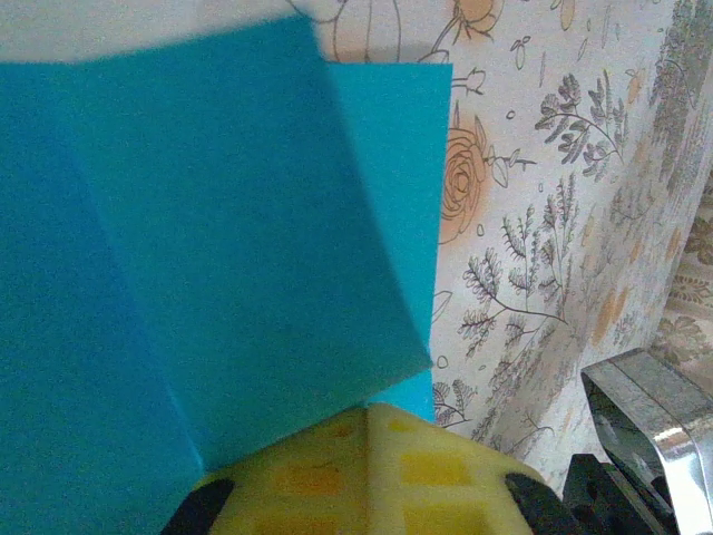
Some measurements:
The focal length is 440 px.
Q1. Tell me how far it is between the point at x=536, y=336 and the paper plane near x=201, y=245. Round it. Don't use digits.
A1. Fifteen centimetres

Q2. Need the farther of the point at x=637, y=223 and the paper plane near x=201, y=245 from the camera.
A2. The point at x=637, y=223

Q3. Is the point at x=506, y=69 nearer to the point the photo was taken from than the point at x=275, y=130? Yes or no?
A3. No

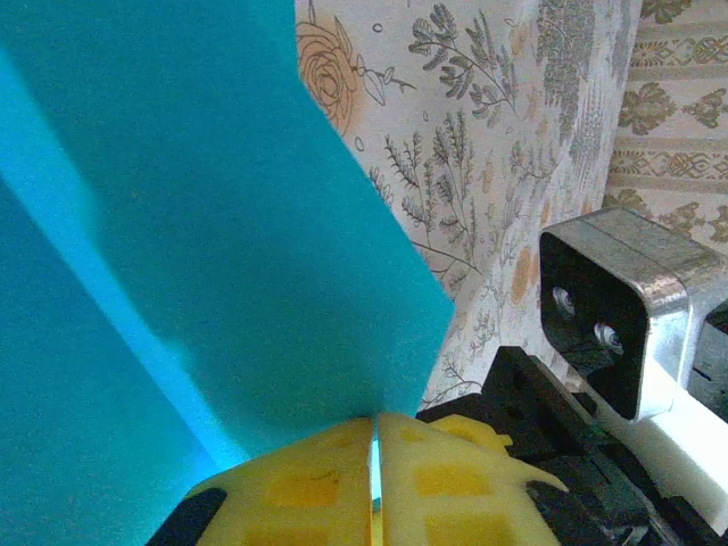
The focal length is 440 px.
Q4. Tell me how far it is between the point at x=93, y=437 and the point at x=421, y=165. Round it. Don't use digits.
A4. Twelve centimetres

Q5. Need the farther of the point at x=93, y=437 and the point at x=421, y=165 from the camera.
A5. The point at x=421, y=165

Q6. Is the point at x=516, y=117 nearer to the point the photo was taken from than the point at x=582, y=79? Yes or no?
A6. Yes

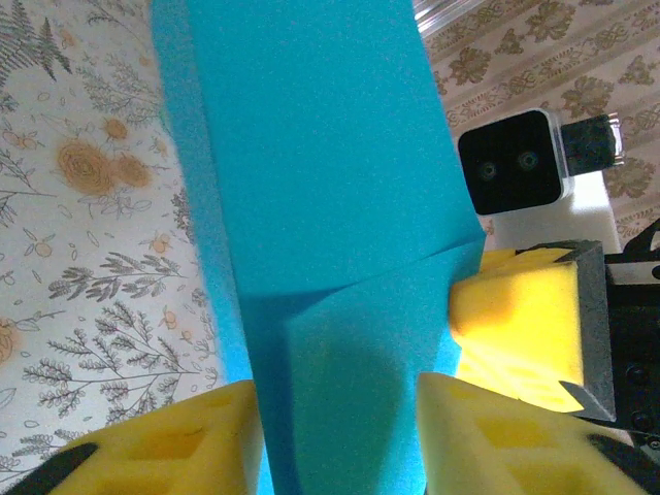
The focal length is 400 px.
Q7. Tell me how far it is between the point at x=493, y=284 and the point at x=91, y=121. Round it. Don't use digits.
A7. Thirty-three centimetres

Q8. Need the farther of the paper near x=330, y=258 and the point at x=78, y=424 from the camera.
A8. The point at x=78, y=424

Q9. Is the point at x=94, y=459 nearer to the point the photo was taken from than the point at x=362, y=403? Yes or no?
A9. Yes

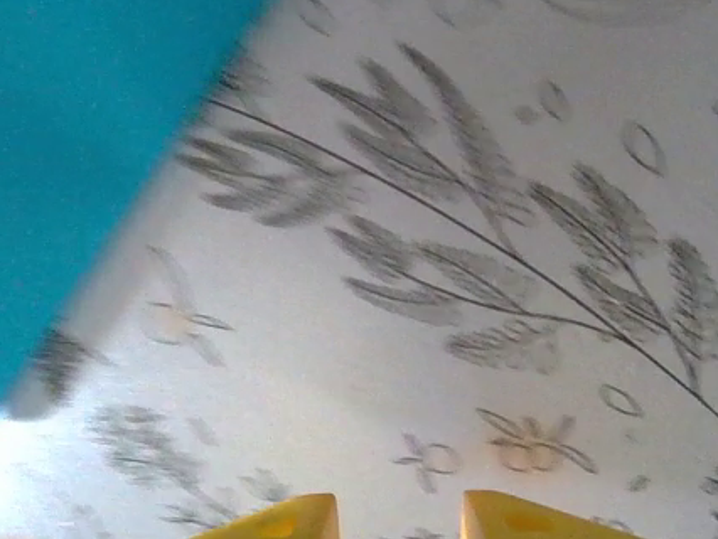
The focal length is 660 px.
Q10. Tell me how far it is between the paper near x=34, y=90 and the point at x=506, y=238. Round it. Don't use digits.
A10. Eight centimetres

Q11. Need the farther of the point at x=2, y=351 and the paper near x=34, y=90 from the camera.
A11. The point at x=2, y=351

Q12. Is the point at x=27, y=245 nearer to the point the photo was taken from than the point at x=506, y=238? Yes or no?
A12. No

